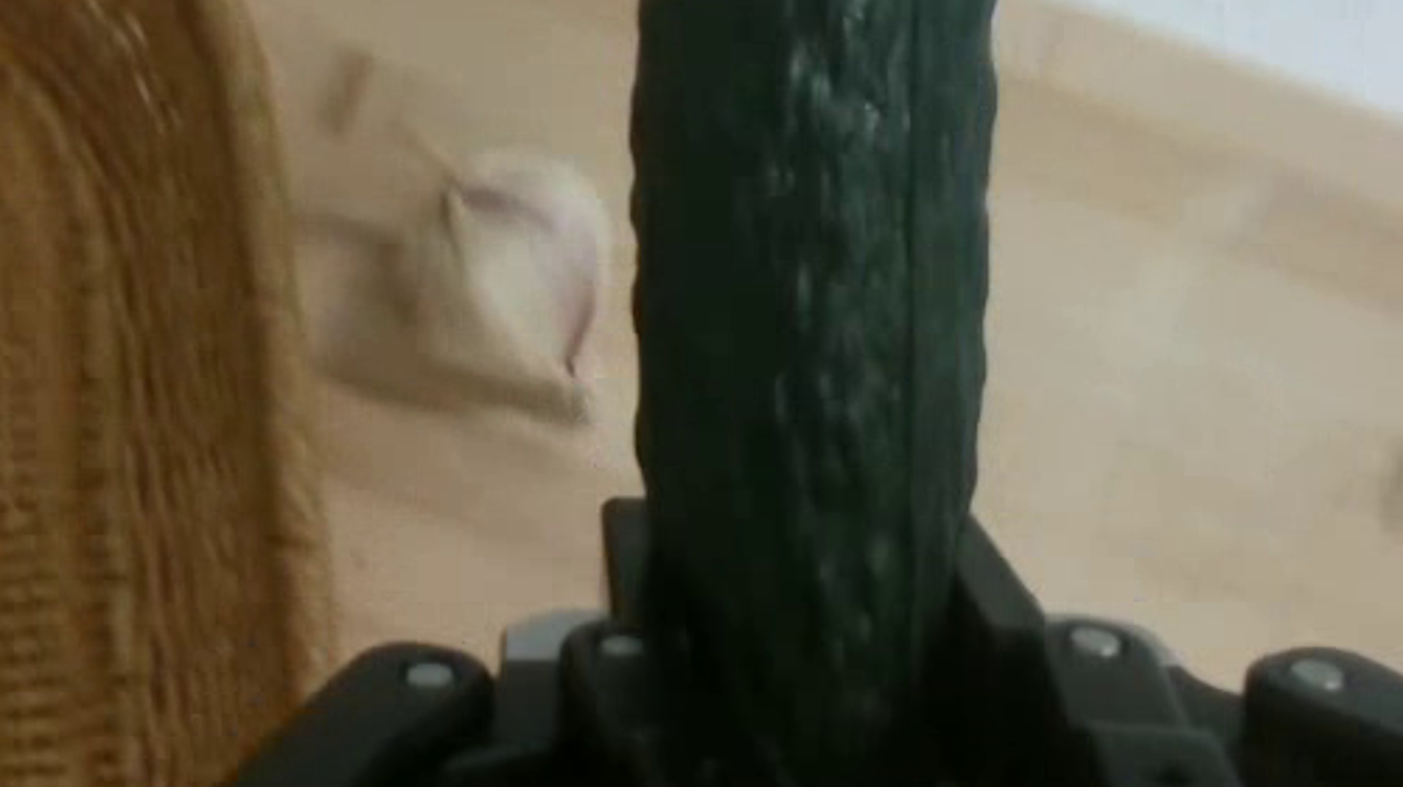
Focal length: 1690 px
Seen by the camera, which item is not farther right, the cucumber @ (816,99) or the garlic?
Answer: The garlic.
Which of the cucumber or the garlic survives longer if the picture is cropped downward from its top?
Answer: The garlic.
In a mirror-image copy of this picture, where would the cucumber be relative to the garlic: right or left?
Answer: Left.
